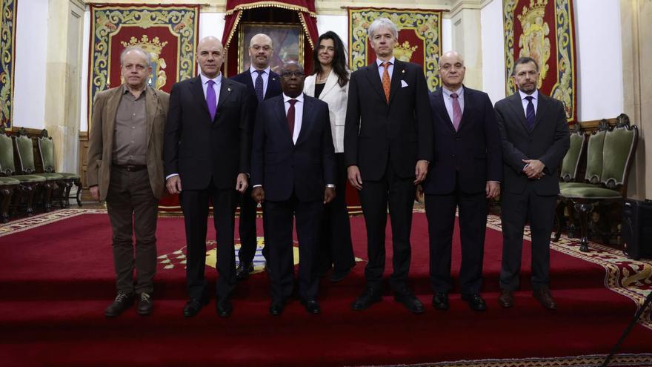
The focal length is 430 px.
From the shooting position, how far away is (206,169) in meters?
2.31

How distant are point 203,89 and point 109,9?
21.4ft

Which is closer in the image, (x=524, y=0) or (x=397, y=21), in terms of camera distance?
(x=524, y=0)

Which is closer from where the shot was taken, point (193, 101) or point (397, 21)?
point (193, 101)

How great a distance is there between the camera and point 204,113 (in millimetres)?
2322

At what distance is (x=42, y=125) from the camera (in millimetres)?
7121

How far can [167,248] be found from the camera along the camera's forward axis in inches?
145

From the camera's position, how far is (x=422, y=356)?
2.17 meters

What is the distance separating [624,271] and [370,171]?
80.0 inches

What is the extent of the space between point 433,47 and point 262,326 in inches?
264

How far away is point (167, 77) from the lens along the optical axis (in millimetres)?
7523

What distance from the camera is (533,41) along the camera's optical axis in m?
5.77

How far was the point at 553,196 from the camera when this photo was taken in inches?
99.5

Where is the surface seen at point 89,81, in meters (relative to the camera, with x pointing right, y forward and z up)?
(-4.15, 7.48, 1.78)

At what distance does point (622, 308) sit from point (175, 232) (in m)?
3.87

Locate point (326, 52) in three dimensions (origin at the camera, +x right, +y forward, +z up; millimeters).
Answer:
(2, 2602, 800)

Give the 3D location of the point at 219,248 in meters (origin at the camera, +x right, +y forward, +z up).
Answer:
(-0.59, 2.38, -0.36)

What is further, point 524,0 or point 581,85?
point 524,0

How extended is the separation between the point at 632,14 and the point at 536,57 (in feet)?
5.17

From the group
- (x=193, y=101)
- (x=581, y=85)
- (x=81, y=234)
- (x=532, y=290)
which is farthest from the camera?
(x=581, y=85)

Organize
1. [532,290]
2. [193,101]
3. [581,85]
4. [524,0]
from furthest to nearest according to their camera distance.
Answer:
1. [524,0]
2. [581,85]
3. [532,290]
4. [193,101]

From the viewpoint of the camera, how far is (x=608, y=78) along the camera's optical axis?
4.61 metres

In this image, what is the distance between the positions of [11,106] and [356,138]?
20.4 feet
